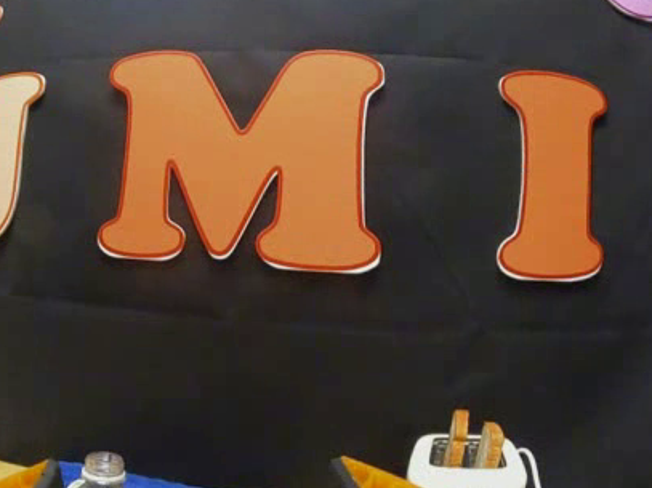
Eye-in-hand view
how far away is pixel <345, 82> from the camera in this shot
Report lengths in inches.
23.9
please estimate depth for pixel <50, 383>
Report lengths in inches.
22.6
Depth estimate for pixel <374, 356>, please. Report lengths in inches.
22.5
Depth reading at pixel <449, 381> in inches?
22.3
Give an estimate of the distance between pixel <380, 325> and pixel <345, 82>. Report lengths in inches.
12.9
